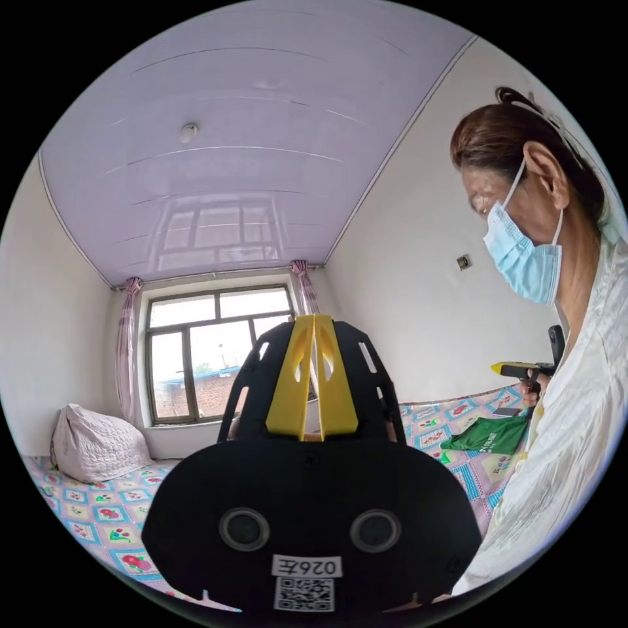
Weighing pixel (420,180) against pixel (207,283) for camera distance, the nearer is pixel (420,180).
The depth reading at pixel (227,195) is 4.8 ft.
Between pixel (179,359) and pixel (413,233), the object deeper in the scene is pixel (179,359).
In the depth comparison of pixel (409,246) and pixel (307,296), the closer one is pixel (409,246).
